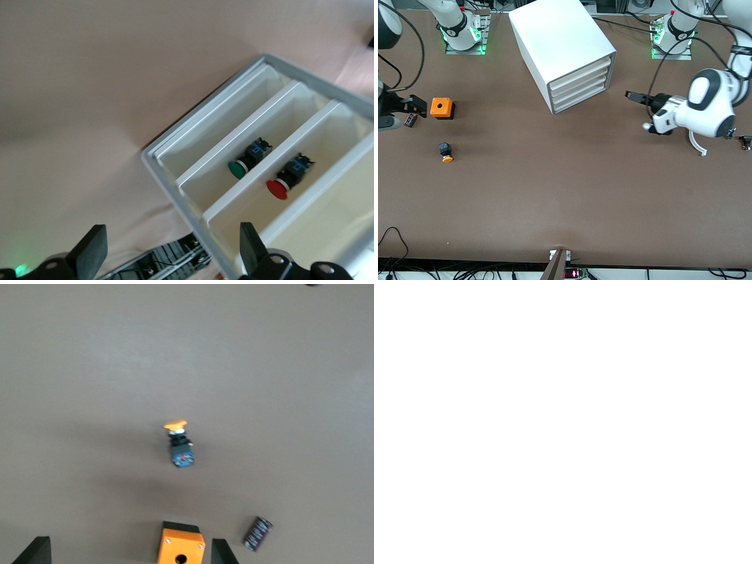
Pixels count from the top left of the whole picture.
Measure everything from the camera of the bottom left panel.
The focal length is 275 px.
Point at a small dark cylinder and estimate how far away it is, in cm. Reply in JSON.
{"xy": [258, 533], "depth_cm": 51.0}
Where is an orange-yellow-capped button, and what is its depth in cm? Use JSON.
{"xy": [180, 549], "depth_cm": 47.3}
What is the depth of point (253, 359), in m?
0.47
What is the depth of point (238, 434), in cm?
49.5
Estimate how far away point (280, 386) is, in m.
0.48
